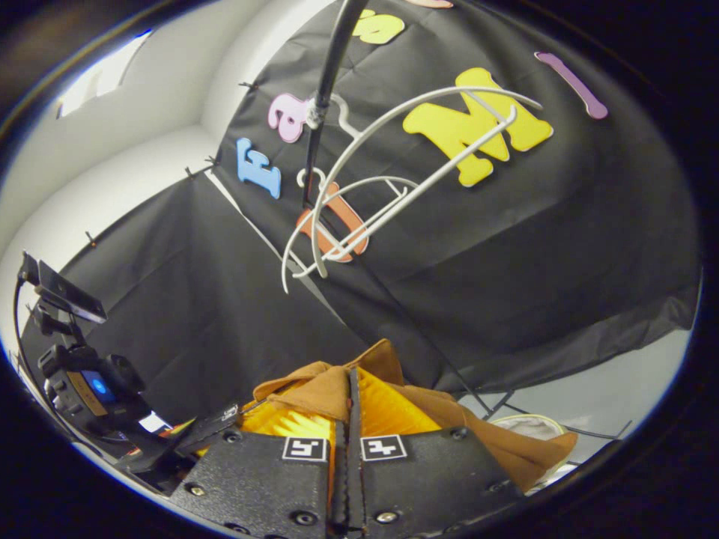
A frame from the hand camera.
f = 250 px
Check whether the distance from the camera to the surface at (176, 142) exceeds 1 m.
Yes.
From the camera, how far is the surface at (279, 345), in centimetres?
98 cm.
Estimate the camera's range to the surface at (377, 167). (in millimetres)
701 mm.
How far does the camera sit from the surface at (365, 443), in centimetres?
6 cm.
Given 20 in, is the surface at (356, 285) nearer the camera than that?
No.
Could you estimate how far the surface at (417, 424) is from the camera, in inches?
3 in.
